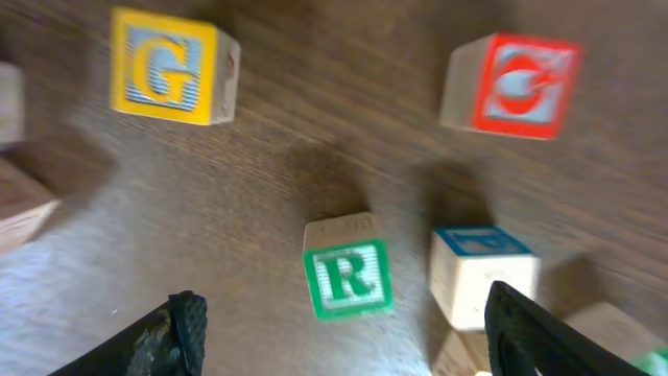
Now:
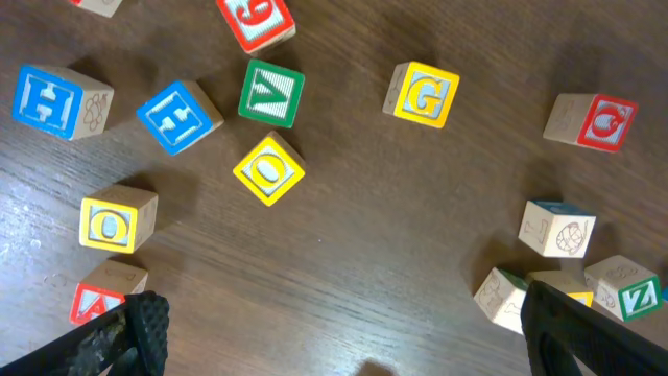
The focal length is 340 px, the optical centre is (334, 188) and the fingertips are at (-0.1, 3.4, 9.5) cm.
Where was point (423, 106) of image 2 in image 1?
[163, 88]
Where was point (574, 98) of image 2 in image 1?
[469, 51]
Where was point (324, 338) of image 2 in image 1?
out of view
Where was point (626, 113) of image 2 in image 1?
[560, 63]
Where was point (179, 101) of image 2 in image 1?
out of view
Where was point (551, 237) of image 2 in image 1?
[460, 296]
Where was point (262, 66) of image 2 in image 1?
out of view
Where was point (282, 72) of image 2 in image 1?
out of view
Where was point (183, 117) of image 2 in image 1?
out of view
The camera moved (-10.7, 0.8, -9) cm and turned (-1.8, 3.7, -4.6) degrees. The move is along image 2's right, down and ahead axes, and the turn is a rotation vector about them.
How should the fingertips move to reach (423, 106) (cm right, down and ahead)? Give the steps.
Same point in image 1: (163, 88)
Lens distortion: small
With the camera's turn undone = (163, 88) rotated by (1.8, -3.7, 4.6) degrees = (142, 58)
Parallax in x = 142 - 423 = -281 px
Pixels from centre = 142 - 334 = -192 px
Depth = (focal length * move right - pixels from centre * move ahead) / parallax = (340 * (-10.7) - (-192) * (-9)) / (-281) = (-3638 - 1728) / (-281) = -5366 / (-281) = 19.1 cm
Right of the camera = (x - centre x) * depth / focal length = (423 - 334) * 19.1 / 340 = 5.0 cm
Down from the camera = (y - centre y) * depth / focal length = (106 - 188) * 19.1 / 340 = -4.6 cm
From the fingertips = (right, down, depth) - fingertips = (5.0, -4.6, 19.1) - (-0.1, 3.4, 9.5) = (5.1, -8.0, 9.6) cm
Is that point where the fingertips would close? no
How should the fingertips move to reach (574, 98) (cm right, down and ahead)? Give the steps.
Same point in image 1: (469, 51)
Lens distortion: small
With the camera's turn undone = (469, 51) rotated by (1.8, -3.7, 4.6) degrees = (456, 52)
Parallax in x = 456 - 574 = -118 px
Pixels from centre = 456 - 334 = 122 px
Depth = (focal length * move right - pixels from centre * move ahead) / parallax = (340 * (-10.7) - 122 * (-9)) / (-118) = (-3638 - (-1098)) / (-118) = -2540 / (-118) = 21.5 cm
Right of the camera ≈ 15.4 cm
Down from the camera ≈ -5.8 cm
From the fingertips = (right, down, depth) - fingertips = (15.4, -5.8, 21.5) - (-0.1, 3.4, 9.5) = (15.5, -9.2, 12.0) cm
Is that point where the fingertips would close? no
